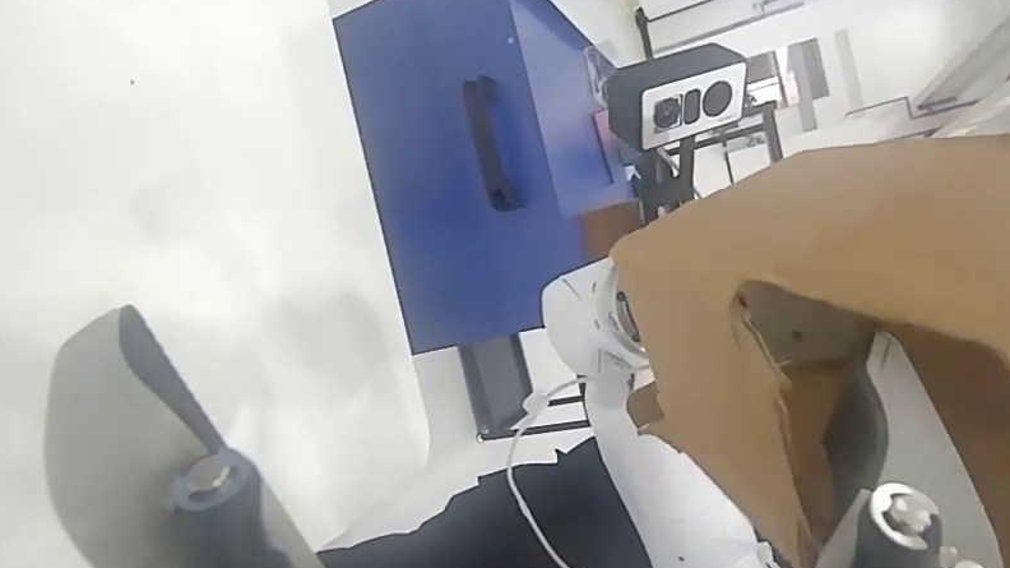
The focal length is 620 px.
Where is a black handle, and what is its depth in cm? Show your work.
Pixel: (505, 197)
Edge pixels: (476, 78), (508, 211)
Size in the image = √((508 − 476)² + (211 − 78)²) = 137 px
Real size ≈ 14.1 cm
Depth = focal length × real size / size in the image = 620 × 14.1 / 137 = 63.8 cm
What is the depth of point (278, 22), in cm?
52.2
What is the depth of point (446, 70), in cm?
65.1
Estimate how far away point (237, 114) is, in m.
0.459
